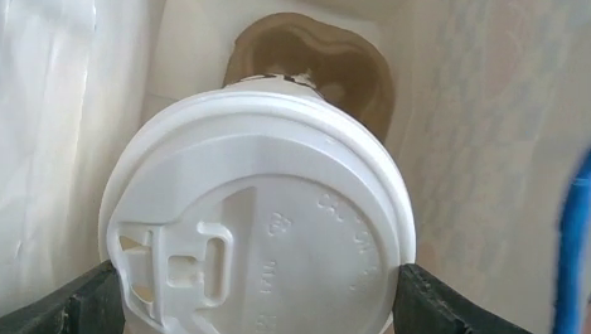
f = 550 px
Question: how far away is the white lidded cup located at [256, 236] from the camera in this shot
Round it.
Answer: 14 cm

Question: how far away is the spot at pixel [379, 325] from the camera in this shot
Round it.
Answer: 15 cm

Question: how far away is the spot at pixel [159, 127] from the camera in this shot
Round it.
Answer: 13 cm

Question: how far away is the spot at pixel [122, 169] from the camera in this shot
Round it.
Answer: 13 cm

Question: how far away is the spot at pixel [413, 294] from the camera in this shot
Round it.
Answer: 12 cm

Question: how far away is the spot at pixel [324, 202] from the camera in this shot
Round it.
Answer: 14 cm

